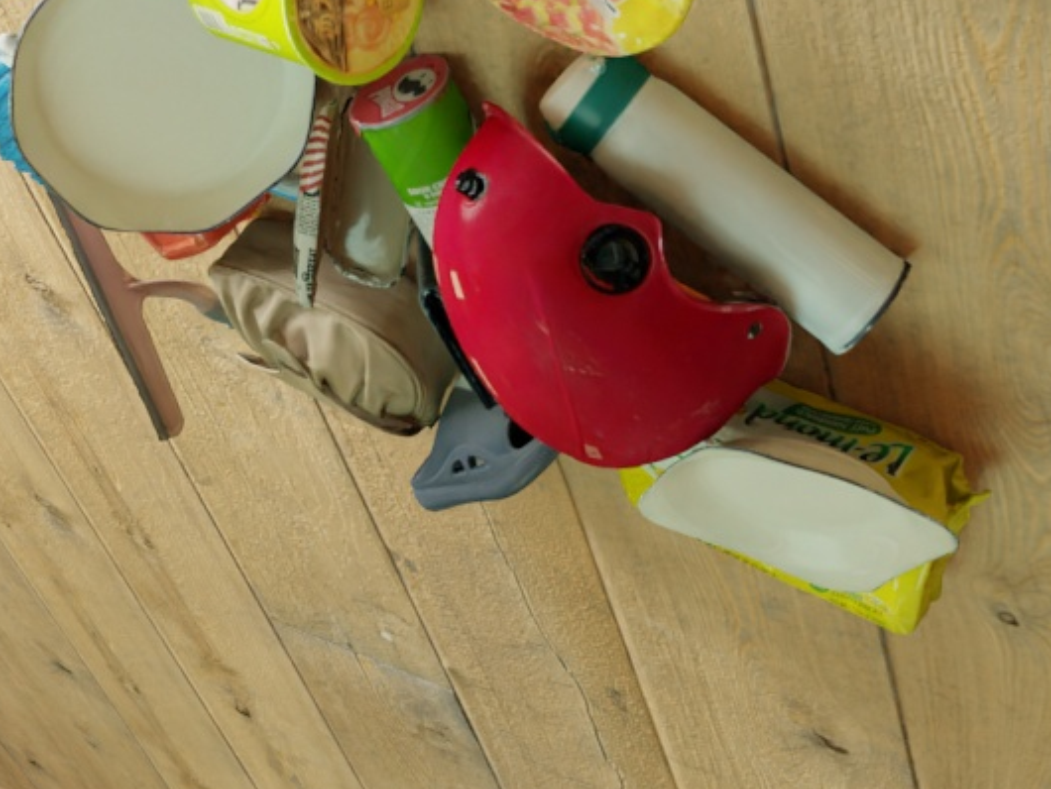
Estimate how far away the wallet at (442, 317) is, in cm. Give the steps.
Edge pixels: (417, 241), (488, 407)
Real size: about 12.6 cm
Apparent size = sqrt((488 - 417)^2 + (407 - 241)^2) = 181 px
Focal length: about 1820 px
Depth = focal length * real size / apparent size = 1820 * 12.6 / 181 = 126.7 cm
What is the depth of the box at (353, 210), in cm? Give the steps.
Edge pixels: (336, 87), (304, 306)
Real size: about 15.1 cm
Apparent size = sqrt((336 - 304)^2 + (306 - 87)^2) = 221 px
Depth = focal length * real size / apparent size = 1820 * 15.1 / 221 = 124.4 cm
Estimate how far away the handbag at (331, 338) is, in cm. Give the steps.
Edge pixels: (215, 261), (450, 387)
Real size: about 20.3 cm
Apparent size = sqrt((450 - 215)^2 + (387 - 261)^2) = 267 px
Depth = focal length * real size / apparent size = 1820 * 20.3 / 267 = 138.4 cm
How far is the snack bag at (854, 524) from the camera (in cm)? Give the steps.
Edge pixels: (621, 470), (927, 611)
Real size: about 22.4 cm
Apparent size = sqrt((927 - 621)^2 + (611 - 470)^2) = 337 px
Depth = focal length * real size / apparent size = 1820 * 22.4 / 337 = 121.0 cm
